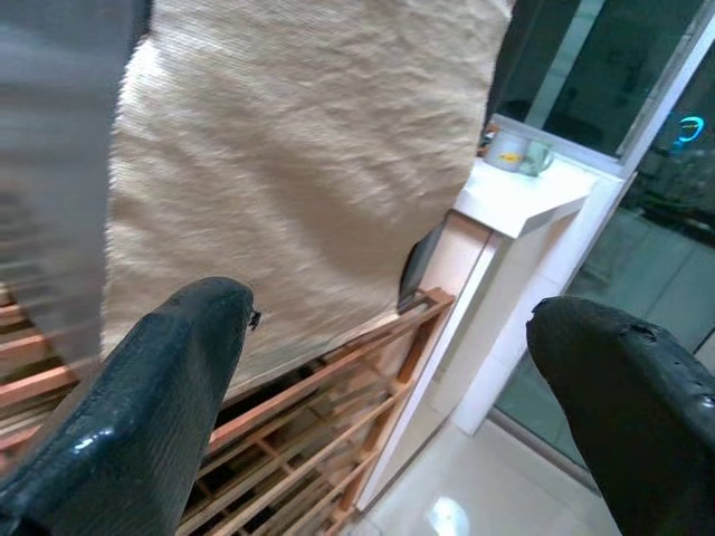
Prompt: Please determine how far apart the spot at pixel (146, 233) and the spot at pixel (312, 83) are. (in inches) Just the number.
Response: 4.9

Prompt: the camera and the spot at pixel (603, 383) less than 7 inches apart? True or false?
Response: True.

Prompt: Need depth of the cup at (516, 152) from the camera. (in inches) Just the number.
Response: 36.9

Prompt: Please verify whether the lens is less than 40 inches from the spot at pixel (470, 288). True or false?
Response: True.

